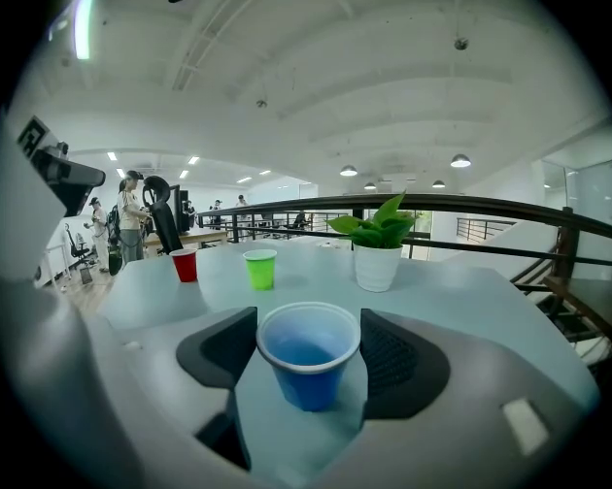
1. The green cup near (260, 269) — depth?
Roughly 0.297 metres.
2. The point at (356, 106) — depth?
Roughly 2.612 metres.
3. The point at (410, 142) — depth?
Roughly 3.412 metres.
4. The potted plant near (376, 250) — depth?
Roughly 0.273 metres.
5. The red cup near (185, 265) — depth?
Roughly 0.313 metres.
